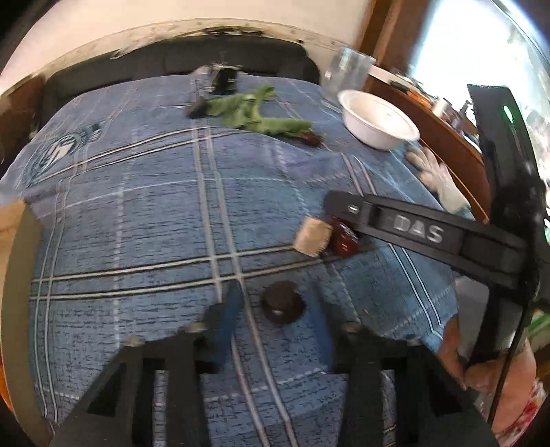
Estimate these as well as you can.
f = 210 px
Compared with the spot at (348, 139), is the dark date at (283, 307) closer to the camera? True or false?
true
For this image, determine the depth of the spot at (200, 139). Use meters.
approximately 0.202 m
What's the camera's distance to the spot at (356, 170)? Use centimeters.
approximately 21.3 cm
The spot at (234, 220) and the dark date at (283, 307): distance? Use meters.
approximately 0.077 m
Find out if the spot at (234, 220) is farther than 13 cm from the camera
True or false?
true
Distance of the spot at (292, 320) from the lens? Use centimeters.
approximately 11.6 cm
